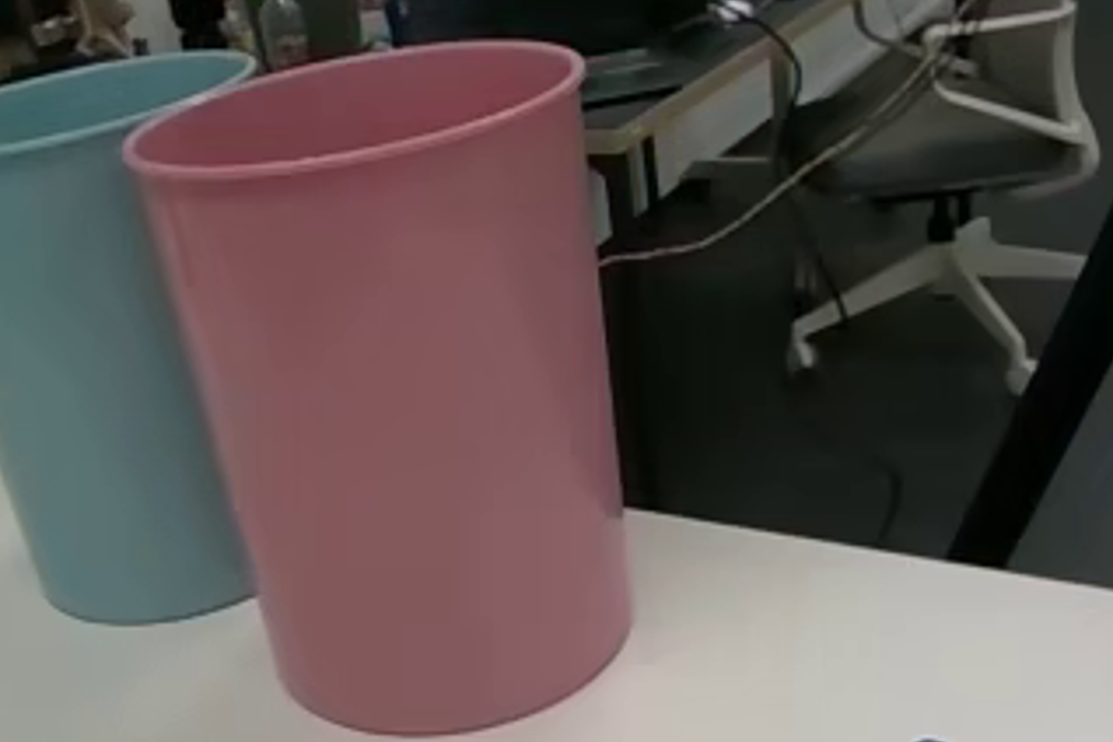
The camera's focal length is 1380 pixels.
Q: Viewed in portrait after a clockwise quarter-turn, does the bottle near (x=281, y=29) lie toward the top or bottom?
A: top
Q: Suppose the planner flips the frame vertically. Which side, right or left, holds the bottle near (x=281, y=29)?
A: left
